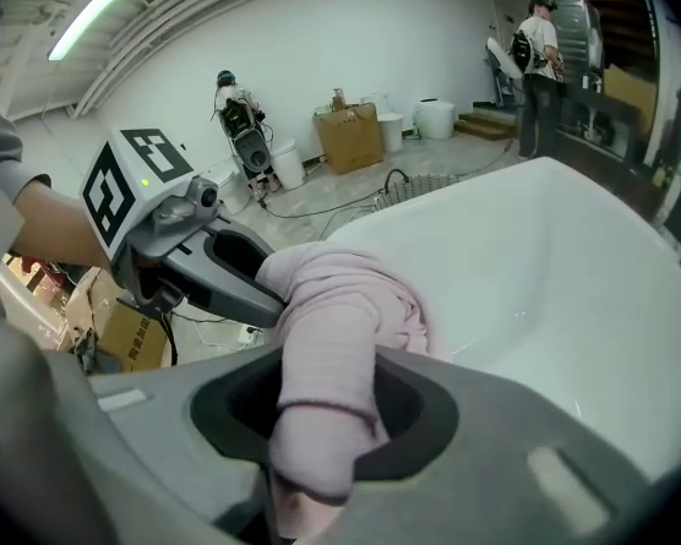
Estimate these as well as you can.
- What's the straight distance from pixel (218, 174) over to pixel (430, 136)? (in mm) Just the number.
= 2930
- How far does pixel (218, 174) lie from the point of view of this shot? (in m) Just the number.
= 1.835
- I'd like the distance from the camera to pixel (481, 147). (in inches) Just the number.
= 65.1
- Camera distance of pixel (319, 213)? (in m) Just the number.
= 1.538
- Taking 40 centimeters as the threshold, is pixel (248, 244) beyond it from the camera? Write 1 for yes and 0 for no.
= 0
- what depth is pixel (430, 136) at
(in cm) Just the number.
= 210.5
